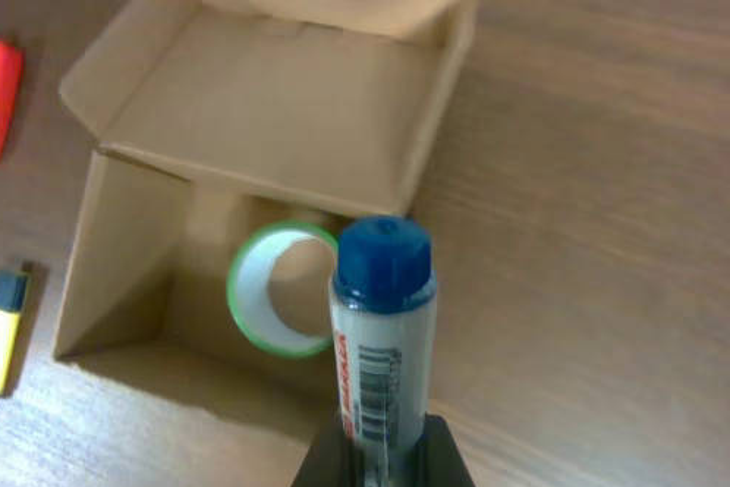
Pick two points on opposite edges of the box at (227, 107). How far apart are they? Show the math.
Real span: about 21.8 cm
Endpoints: (69, 107), (444, 107)
Span in the image = 444 - 69 = 375 px
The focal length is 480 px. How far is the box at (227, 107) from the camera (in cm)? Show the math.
Distance = focal length * real span / span in the image = 480 * 21.8 / 375 = 27.9 cm
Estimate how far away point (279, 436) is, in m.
0.26
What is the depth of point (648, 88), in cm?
32.5
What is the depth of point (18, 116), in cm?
41.9
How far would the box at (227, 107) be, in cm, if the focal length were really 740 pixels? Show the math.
Distance = focal length * real span / span in the image = 740 * 21.8 / 375 = 43.0 cm
